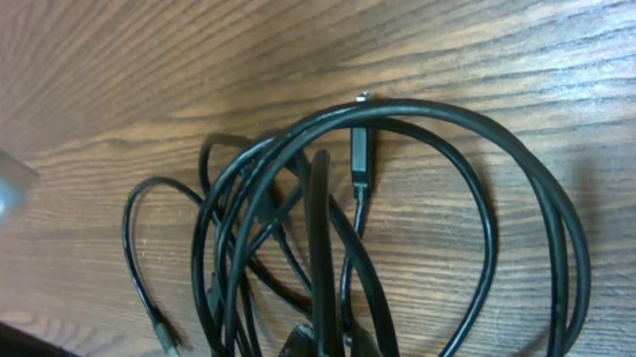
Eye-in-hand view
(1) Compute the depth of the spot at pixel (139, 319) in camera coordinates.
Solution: Looks like 14.0 inches.
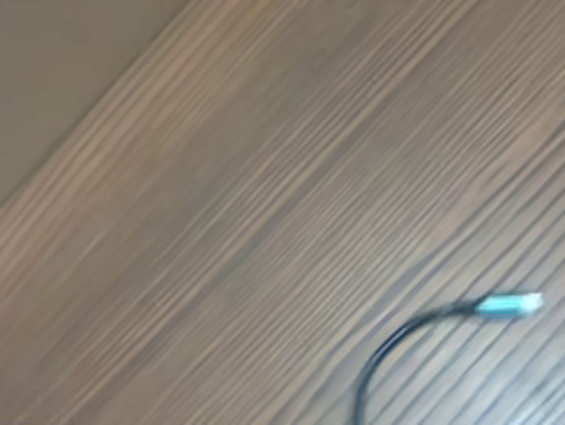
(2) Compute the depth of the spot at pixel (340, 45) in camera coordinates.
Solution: Looks like 18.3 inches.
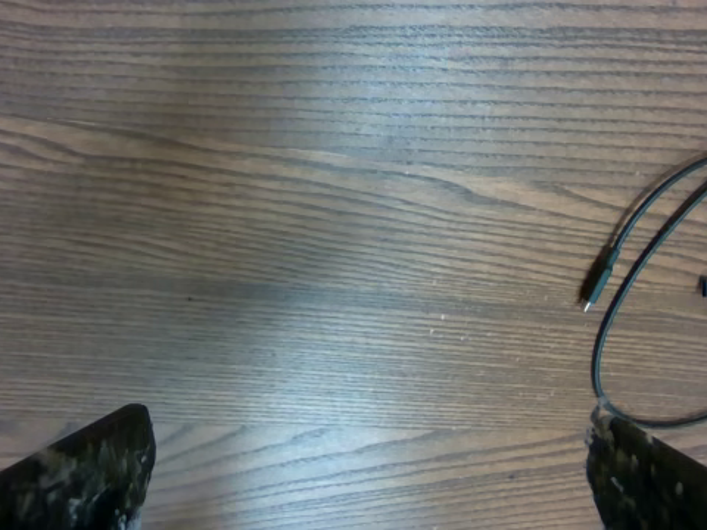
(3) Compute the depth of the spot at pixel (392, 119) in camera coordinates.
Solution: Looks like 9.6 inches.
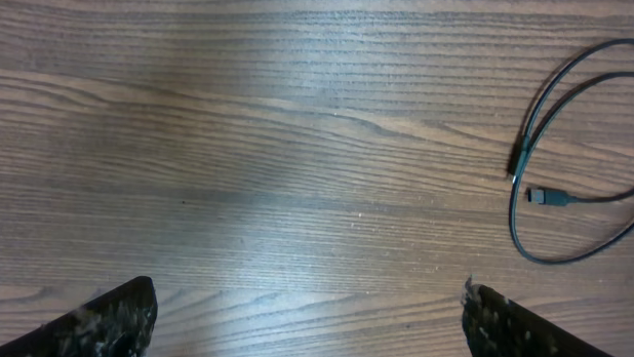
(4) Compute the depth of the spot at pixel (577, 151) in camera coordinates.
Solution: Looks like 11.7 inches.
